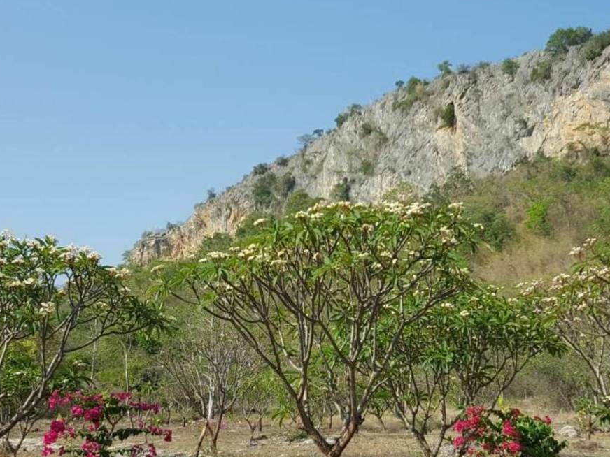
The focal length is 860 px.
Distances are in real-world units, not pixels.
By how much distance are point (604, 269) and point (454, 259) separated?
3.09 m

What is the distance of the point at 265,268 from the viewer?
409 inches

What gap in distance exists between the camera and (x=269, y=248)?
10.3m

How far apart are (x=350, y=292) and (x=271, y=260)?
252 cm

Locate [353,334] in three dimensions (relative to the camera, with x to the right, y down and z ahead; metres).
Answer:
(0.63, 1.37, 11.09)

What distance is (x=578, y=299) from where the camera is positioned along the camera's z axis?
1437cm

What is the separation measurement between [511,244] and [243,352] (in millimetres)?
47610

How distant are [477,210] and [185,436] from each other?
4452cm

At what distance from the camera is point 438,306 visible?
13722mm

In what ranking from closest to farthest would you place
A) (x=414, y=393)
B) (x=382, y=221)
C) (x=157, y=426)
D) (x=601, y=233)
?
(x=382, y=221) → (x=157, y=426) → (x=414, y=393) → (x=601, y=233)

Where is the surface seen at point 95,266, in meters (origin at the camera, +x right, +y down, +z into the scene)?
(-3.04, 0.55, 12.53)

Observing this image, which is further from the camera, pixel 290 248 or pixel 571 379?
pixel 571 379

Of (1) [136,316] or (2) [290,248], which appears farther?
(1) [136,316]

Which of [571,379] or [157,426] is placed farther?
[571,379]

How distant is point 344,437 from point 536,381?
115ft

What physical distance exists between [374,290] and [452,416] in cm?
2874

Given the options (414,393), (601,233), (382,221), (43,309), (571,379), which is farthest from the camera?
(601,233)

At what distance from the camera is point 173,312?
153 feet

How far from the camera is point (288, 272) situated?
10.8 meters

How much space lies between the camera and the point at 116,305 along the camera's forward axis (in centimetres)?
1318

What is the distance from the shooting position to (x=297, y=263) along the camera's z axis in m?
10.4

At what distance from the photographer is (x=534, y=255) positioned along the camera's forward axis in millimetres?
67036

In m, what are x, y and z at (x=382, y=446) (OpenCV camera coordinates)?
(2.73, 7.61, 29.99)
